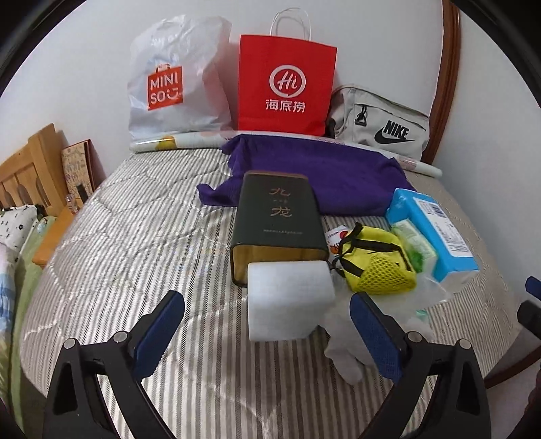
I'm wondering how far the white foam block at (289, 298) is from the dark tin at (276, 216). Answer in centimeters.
8.7 cm

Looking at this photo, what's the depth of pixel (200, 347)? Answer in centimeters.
15.1 cm

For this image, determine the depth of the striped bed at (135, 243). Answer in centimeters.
22.3 cm

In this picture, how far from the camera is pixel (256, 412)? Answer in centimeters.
11.7 cm

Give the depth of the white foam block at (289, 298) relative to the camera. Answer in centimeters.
10.9 cm

